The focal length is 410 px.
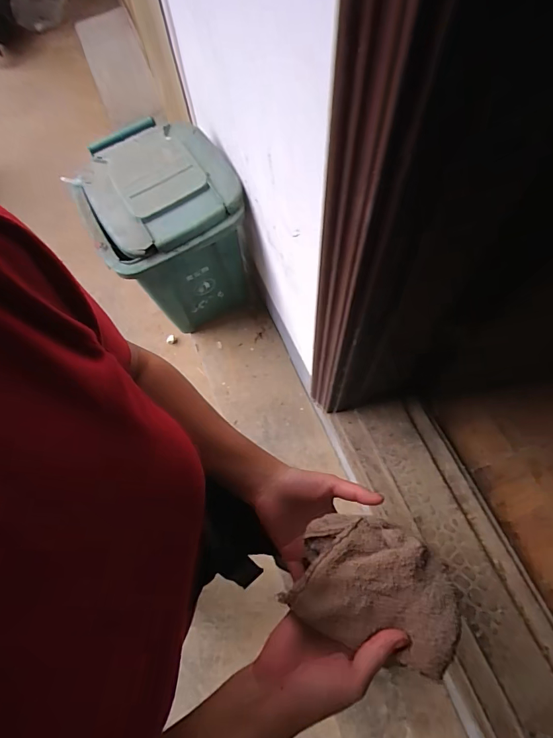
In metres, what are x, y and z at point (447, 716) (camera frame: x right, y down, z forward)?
(0.448, 0.910, 1.078)

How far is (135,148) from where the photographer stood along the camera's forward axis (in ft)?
3.969

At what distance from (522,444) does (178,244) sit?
3.596ft

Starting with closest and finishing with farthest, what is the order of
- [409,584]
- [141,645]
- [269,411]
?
[409,584] → [141,645] → [269,411]

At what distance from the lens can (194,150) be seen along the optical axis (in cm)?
114.4

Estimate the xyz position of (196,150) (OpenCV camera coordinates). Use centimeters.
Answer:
(-22.1, -60.5, 114.0)

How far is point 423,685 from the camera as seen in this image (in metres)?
1.104

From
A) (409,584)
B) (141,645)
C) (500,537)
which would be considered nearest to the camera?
(409,584)

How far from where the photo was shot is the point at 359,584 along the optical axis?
0.355 meters

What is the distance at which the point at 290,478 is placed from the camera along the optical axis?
45.7 centimetres

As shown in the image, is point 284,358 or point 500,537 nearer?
point 500,537

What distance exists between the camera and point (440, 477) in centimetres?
107.6

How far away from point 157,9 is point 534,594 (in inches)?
69.82

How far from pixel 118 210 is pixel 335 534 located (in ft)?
3.402

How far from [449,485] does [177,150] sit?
1.175 m

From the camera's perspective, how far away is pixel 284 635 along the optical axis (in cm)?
35.7

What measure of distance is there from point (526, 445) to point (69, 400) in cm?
125.2

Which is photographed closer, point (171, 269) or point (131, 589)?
point (131, 589)

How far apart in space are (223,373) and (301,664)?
1236mm

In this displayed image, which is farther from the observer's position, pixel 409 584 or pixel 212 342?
pixel 212 342

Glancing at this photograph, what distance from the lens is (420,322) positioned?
2.689ft

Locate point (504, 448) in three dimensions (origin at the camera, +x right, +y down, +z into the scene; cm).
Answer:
(65.2, 22.8, 117.6)

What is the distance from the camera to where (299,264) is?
1.171 meters
